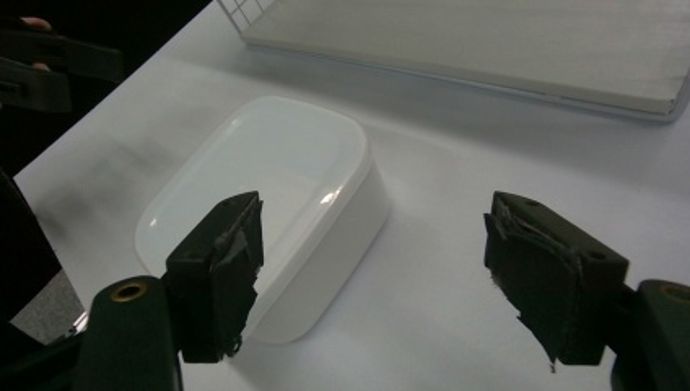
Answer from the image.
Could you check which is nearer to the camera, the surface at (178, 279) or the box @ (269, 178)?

the surface at (178, 279)

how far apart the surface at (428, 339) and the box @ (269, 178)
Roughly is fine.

5 inches

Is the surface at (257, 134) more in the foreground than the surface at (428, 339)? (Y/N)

N

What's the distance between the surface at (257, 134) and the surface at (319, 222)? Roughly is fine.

3 inches

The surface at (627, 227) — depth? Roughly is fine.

7 inches

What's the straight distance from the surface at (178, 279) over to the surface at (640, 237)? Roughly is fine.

8 inches

